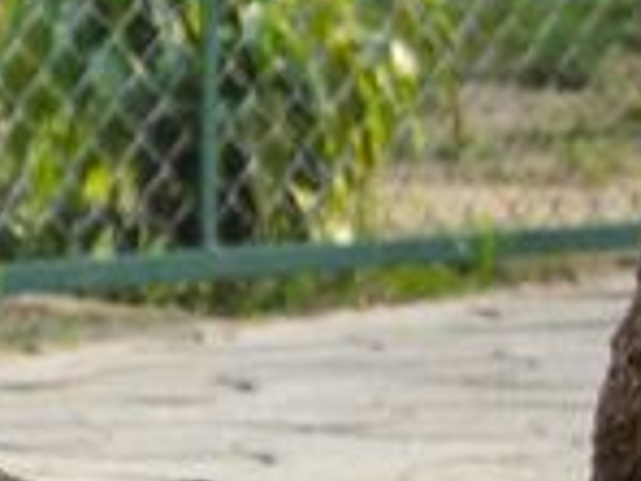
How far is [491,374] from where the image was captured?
17.0 m

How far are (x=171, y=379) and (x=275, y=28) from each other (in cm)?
235

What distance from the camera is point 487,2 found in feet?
66.8

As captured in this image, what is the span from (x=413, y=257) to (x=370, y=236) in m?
0.35

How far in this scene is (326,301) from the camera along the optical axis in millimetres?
19223

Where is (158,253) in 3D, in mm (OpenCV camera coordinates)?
(-313, 25, 18091)

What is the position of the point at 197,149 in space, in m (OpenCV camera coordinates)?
(-0.24, -0.18, 18.49)

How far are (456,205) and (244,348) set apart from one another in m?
2.84

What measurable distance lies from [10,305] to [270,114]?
77 centimetres

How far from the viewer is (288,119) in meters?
18.9

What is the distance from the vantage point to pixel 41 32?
18.5 metres

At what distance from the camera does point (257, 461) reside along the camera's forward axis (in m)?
14.5

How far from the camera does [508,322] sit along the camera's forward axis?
733 inches

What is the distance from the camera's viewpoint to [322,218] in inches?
749

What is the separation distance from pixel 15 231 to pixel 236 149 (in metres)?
0.65

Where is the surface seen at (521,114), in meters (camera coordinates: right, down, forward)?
(0.47, -0.29, 21.71)

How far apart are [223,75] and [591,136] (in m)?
2.93

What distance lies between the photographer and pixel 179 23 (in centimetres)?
1850
